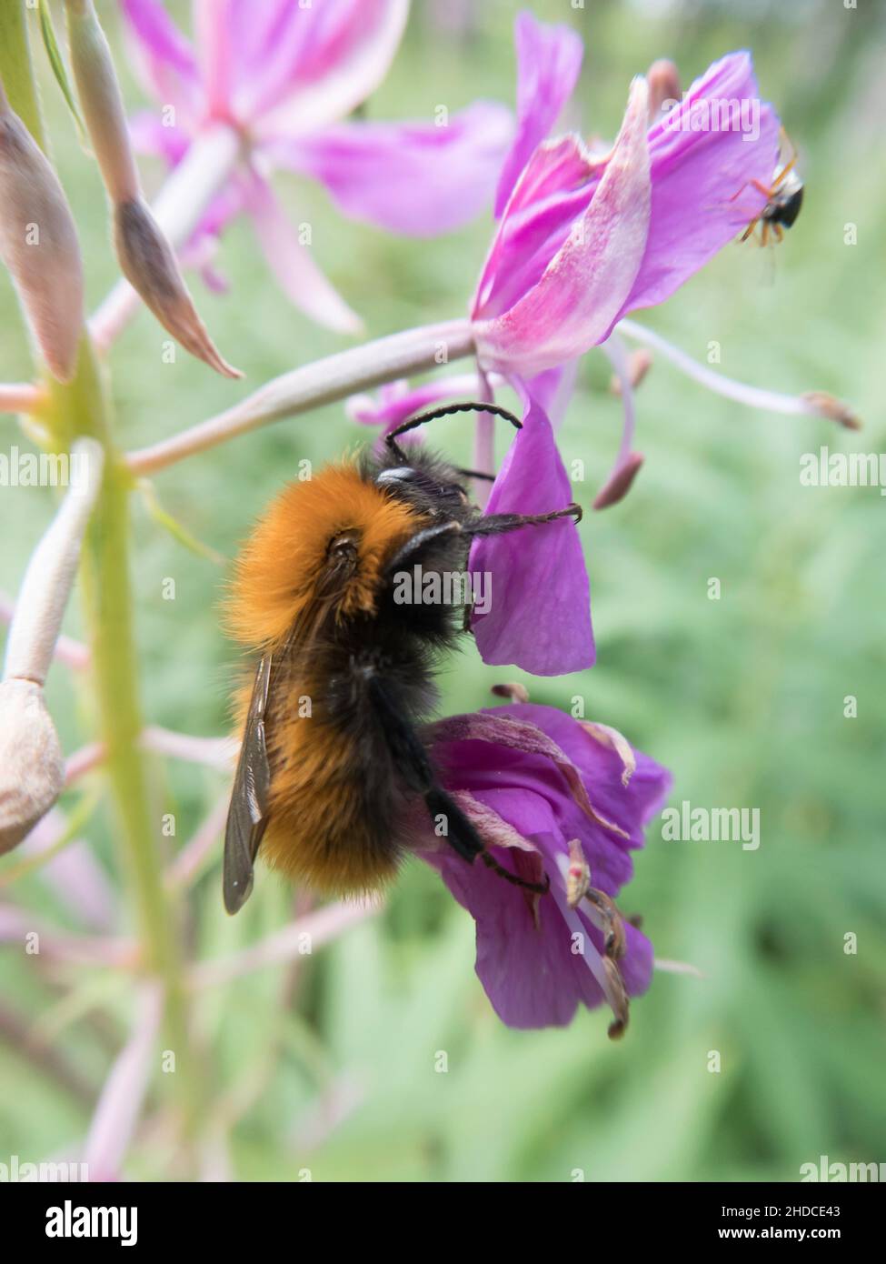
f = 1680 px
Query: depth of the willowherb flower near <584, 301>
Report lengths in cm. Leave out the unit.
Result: 4.8
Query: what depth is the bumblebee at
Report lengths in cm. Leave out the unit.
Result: 5.0
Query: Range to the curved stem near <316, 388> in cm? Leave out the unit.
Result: 5.0
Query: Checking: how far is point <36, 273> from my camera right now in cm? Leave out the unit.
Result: 4.6
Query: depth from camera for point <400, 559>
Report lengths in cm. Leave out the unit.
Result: 5.0
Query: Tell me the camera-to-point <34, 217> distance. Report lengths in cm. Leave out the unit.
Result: 4.5
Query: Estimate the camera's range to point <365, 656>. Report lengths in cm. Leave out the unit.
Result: 5.1
